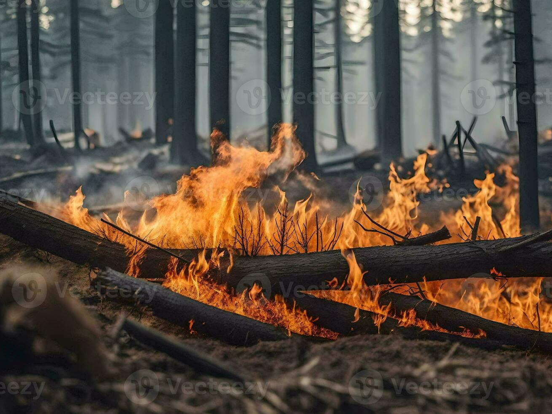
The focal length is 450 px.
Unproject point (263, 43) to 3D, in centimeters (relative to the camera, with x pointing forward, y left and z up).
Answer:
(3217, 87, 1159)

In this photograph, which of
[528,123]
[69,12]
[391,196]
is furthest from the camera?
[69,12]

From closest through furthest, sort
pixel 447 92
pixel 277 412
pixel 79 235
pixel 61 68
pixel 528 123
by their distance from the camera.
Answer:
1. pixel 277 412
2. pixel 79 235
3. pixel 528 123
4. pixel 61 68
5. pixel 447 92

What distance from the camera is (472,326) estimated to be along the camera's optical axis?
5301 mm

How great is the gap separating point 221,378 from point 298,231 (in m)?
3.95

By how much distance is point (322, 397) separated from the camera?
2883 millimetres

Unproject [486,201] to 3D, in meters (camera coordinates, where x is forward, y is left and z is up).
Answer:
(6.48, -3.04, 0.08)

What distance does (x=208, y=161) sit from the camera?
15381mm

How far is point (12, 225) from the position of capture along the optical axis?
5909 mm

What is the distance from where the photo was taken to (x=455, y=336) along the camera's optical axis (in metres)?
5.11

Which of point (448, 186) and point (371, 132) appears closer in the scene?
point (448, 186)

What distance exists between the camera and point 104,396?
2.97 metres

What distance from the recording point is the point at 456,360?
11.4ft

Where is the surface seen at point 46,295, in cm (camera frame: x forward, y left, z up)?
(317, 159, -62)

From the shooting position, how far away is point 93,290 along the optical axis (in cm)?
560

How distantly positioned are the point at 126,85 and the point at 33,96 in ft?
45.8

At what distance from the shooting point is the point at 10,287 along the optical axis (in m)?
3.14

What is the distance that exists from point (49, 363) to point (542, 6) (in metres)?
33.6

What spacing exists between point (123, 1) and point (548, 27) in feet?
86.3

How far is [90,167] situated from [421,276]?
48.0ft

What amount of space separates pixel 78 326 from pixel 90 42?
32.0 meters

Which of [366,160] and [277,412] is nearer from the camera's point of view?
[277,412]

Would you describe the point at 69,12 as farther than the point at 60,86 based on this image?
No
